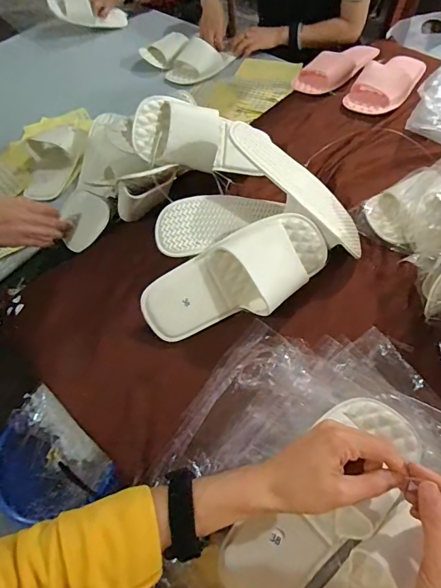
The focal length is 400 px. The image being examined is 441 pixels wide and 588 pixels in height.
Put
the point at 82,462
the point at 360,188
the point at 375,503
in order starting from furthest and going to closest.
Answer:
1. the point at 360,188
2. the point at 82,462
3. the point at 375,503

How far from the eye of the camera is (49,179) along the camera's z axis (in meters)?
0.84

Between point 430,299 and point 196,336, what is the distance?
0.948ft

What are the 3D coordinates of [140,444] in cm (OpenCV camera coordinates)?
(-8.7, 16.5, 44.7)

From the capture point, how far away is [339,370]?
45.5 cm

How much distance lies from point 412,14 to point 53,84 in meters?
1.19

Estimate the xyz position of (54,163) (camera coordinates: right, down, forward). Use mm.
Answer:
(-356, -281, 854)

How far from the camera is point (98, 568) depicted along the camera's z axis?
314 millimetres

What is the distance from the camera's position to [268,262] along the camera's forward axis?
1.621ft

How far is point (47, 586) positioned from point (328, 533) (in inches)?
9.62

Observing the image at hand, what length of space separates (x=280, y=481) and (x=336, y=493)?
0.05 m

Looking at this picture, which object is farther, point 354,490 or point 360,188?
point 360,188

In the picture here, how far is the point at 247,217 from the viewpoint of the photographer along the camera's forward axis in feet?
1.80

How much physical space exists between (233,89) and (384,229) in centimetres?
62.0

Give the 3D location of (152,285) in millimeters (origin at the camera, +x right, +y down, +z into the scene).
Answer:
(-85, -11, 502)

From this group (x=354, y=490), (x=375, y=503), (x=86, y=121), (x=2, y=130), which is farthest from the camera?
(x=2, y=130)

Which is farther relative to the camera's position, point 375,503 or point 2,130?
point 2,130

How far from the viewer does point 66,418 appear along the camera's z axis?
0.47m

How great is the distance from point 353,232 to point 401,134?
0.928 ft

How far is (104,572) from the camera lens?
1.032 feet

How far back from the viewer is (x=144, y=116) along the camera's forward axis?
577 mm

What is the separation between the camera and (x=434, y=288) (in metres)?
0.46

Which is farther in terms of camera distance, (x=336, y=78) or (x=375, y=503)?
(x=336, y=78)
